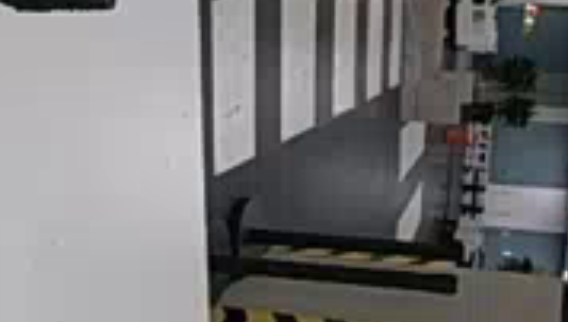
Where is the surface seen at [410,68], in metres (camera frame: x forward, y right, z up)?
(6.700, 1.241, 0.897)

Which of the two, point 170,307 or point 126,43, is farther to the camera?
point 170,307

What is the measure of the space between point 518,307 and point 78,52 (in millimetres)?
2420

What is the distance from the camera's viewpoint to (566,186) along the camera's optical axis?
13673 millimetres

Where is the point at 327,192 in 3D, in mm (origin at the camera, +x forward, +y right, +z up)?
(4136, 268, -194)

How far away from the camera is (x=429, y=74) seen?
23.790 ft

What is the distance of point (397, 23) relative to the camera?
5.986 metres

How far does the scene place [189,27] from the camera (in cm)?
58.8

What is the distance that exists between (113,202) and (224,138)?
211.0 centimetres

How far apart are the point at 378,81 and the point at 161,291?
16.048ft

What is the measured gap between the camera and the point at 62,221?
444 millimetres

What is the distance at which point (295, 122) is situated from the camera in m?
3.427

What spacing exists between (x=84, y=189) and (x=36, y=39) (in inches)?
4.01

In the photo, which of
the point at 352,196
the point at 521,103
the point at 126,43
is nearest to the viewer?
the point at 126,43

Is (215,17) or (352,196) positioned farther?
(352,196)

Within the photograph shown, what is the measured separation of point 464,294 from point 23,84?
2522 mm

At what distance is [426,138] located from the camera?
28.813 feet

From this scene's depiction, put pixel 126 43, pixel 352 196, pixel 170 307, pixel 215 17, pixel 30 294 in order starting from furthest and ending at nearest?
pixel 352 196, pixel 215 17, pixel 170 307, pixel 126 43, pixel 30 294

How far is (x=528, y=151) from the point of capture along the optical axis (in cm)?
1385.6

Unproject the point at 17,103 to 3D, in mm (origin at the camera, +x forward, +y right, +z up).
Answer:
(402, -144, 31)

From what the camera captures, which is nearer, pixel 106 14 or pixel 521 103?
pixel 106 14

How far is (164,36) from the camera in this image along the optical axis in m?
0.550

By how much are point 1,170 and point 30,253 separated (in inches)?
2.18
